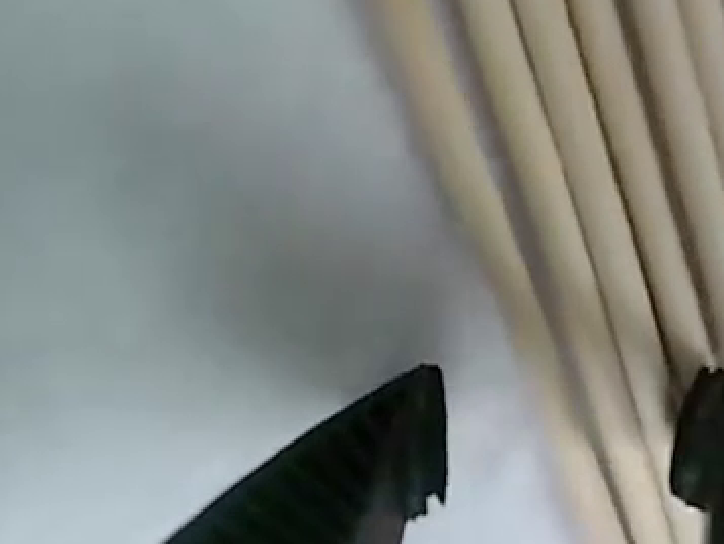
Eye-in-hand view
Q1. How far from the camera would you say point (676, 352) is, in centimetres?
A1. 13.5 cm from the camera.

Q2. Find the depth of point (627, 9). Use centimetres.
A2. Approximately 12.5 cm.

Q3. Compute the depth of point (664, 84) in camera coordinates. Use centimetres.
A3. Depth: 12.4 cm.

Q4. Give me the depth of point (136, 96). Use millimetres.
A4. 127 mm.

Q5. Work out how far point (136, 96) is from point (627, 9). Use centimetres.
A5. 6.8 cm

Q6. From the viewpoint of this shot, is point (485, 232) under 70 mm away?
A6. No.

